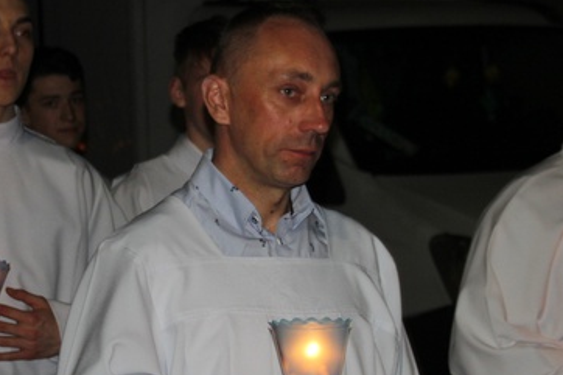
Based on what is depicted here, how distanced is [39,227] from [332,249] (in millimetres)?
1760

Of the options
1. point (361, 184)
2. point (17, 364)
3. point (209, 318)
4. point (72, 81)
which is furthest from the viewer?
point (361, 184)

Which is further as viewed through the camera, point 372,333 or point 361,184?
point 361,184

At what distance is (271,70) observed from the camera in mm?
4053

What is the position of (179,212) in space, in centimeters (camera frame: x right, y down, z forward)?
(-23, 6, 407)

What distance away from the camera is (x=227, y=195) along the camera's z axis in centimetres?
410

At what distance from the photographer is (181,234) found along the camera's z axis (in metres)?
4.02

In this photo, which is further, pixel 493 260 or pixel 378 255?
pixel 493 260

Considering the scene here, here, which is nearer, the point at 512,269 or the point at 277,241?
the point at 277,241

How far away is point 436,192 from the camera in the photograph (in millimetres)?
10598

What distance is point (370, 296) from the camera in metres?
4.14

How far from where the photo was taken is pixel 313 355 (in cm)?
353

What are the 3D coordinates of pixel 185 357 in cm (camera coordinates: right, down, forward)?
(-21, 37, 387)

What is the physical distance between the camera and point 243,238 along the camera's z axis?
406cm

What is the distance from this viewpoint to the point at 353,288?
162 inches

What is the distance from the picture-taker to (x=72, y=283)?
5.73 metres

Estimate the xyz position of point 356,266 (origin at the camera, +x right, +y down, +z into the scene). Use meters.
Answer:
(0.18, 0.19, 4.16)

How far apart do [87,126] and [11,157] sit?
19.2 ft

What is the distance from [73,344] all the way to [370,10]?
760 cm

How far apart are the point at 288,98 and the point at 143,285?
541 millimetres

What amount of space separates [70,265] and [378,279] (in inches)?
69.2

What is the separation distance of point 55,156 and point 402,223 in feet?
16.0

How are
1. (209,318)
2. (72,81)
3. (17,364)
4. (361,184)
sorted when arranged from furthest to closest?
(361,184) → (72,81) → (17,364) → (209,318)
